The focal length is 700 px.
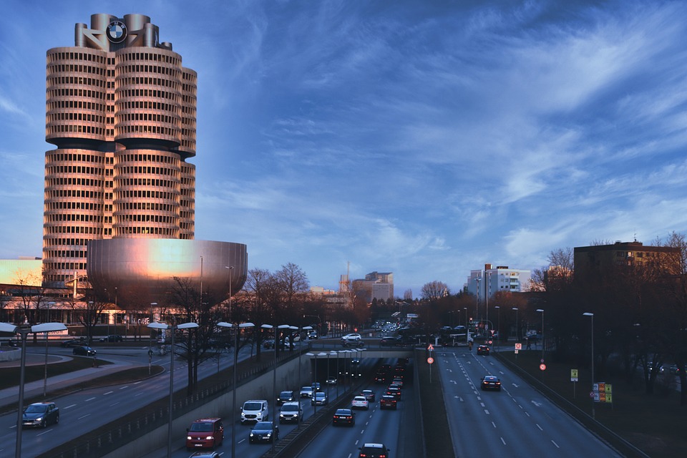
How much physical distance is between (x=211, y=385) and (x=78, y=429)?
81.5ft

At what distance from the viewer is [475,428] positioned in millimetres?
52062

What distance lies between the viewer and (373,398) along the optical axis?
78688mm

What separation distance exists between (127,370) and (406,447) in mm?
42256

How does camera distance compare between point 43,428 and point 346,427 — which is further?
point 346,427

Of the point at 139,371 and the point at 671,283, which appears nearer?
the point at 671,283

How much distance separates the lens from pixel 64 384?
67.4 metres

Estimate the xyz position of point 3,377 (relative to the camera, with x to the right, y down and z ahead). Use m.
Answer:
(-31.15, 13.62, 64.06)

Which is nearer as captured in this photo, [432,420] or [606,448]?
[606,448]

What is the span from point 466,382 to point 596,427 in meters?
28.4

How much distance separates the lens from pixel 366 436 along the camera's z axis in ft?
174

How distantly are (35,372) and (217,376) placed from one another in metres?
18.6

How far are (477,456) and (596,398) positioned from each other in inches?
703

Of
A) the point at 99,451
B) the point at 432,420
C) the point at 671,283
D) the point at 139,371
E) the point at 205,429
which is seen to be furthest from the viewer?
the point at 139,371

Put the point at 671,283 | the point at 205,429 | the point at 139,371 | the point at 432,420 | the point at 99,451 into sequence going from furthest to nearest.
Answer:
the point at 139,371 > the point at 671,283 > the point at 432,420 > the point at 205,429 > the point at 99,451

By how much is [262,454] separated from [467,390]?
34988 millimetres

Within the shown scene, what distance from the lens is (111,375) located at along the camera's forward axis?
75.1 metres

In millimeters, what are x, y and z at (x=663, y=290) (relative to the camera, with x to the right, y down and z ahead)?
(32747, 6344, 71562)

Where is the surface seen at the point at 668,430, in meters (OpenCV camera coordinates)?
(23.57, 14.60, 50.59)

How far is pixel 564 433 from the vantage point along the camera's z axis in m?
50.6

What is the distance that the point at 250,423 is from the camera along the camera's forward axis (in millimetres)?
56188

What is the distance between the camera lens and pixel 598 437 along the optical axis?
48.9 metres

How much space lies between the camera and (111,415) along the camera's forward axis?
51656 mm
